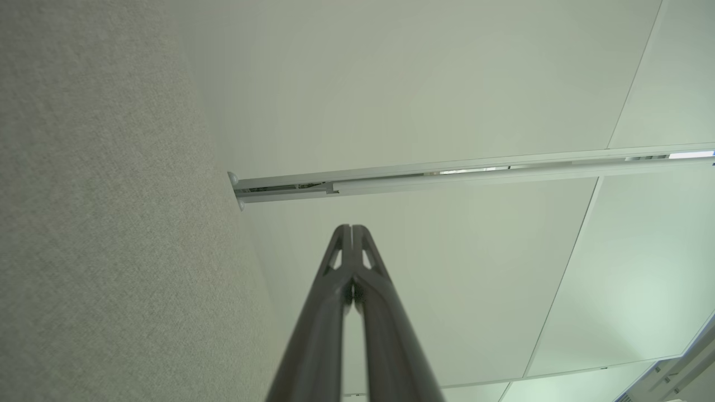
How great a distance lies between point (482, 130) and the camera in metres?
0.690

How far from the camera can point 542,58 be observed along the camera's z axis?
0.614m

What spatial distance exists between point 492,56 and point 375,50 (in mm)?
266

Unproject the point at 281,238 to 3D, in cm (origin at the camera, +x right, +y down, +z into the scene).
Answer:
(-22.5, 7.3, 80.0)

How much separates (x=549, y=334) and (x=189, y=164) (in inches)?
53.93

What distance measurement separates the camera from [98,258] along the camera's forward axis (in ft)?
0.518

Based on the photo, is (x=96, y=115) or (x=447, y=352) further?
(x=447, y=352)

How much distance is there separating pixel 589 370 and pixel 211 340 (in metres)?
1.710

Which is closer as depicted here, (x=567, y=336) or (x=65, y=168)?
(x=65, y=168)

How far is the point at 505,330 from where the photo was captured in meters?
1.061

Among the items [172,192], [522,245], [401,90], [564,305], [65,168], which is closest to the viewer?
[65,168]

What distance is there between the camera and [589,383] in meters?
1.311

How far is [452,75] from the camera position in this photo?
620 mm

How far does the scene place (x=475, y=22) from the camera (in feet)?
1.869

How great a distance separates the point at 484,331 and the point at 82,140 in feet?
4.015

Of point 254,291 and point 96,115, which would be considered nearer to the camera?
point 96,115

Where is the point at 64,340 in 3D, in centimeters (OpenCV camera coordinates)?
(-15.2, 6.6, 13.2)

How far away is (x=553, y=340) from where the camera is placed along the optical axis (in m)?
1.118

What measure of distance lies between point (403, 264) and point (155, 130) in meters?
0.755

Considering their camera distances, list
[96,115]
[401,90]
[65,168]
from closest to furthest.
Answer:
1. [65,168]
2. [96,115]
3. [401,90]

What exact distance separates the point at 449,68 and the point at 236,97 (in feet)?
1.594

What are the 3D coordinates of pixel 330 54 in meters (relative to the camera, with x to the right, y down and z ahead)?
(-0.060, -0.342, 0.581)

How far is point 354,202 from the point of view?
759 millimetres
